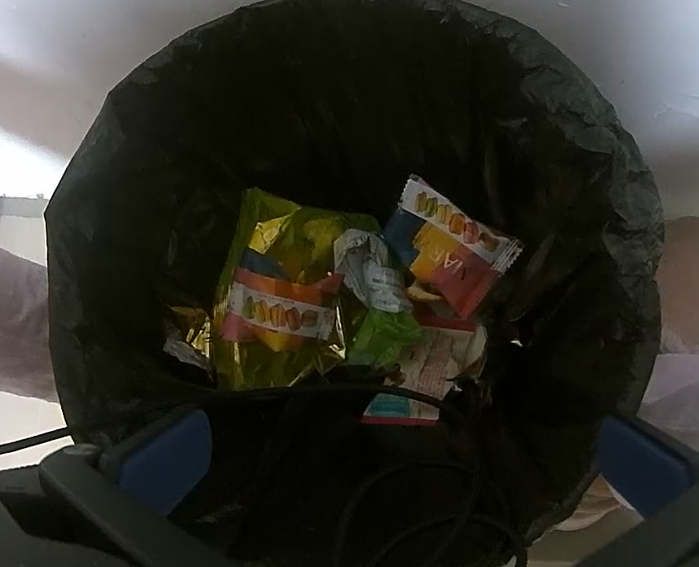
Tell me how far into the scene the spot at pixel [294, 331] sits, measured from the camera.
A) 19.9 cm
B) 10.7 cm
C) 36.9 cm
C

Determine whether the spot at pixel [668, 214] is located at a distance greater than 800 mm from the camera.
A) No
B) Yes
A

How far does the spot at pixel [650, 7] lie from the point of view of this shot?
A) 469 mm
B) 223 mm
B

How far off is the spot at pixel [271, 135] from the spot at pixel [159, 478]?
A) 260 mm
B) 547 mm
A

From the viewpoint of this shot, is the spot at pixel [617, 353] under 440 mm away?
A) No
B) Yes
B

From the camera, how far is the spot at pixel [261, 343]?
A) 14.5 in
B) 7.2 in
A

